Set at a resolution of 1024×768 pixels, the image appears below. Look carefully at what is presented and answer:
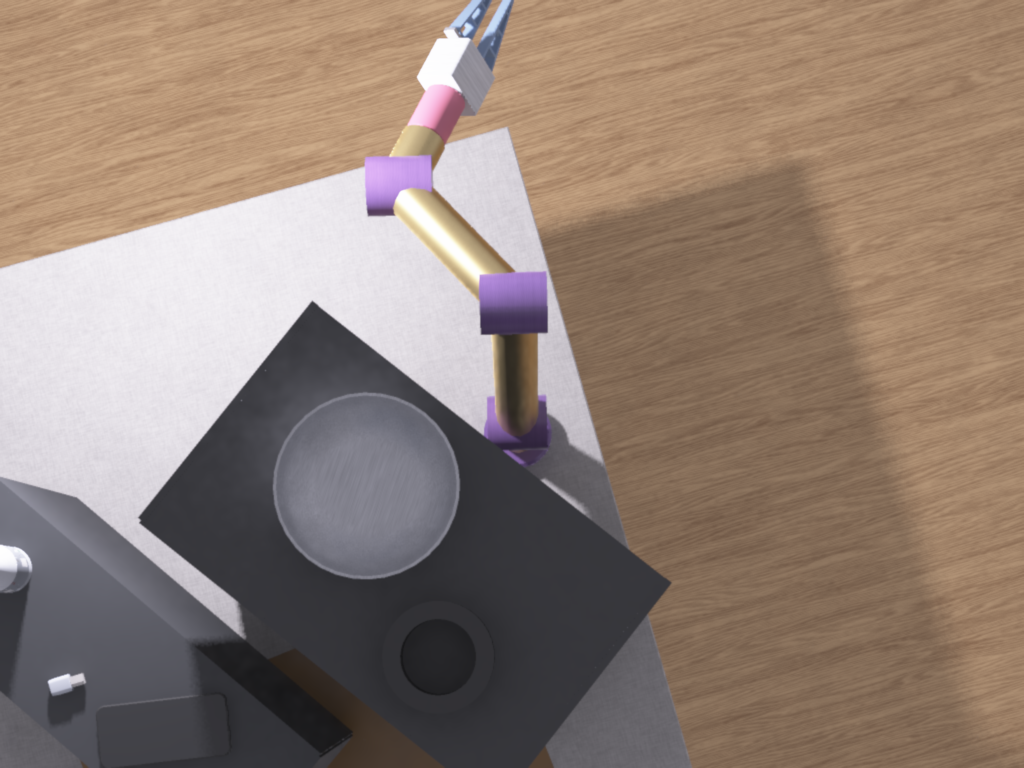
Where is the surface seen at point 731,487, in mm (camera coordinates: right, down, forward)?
(368, 173, 3853)

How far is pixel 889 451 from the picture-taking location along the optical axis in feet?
12.656

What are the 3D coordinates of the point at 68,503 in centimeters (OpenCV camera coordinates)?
(-56.4, 15.2, 292.4)

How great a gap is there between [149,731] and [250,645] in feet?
1.632

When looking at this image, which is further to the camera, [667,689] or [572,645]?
[667,689]

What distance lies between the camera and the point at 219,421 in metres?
2.374

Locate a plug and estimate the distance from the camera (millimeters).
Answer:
(65, 683), 2555 millimeters

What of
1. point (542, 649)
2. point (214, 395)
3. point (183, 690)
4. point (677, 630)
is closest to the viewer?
point (542, 649)

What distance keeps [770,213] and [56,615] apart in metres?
1.718

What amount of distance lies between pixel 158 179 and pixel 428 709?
5.988 feet

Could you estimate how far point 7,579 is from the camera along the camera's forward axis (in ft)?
8.156

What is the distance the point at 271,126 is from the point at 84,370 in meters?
0.941

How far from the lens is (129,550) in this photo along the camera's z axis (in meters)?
2.970

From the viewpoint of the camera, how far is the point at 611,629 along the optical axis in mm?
2351

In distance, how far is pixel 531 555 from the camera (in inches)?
92.86

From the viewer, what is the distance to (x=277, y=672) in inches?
117.93

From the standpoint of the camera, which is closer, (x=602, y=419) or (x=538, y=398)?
(x=538, y=398)

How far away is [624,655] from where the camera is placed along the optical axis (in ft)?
10.013
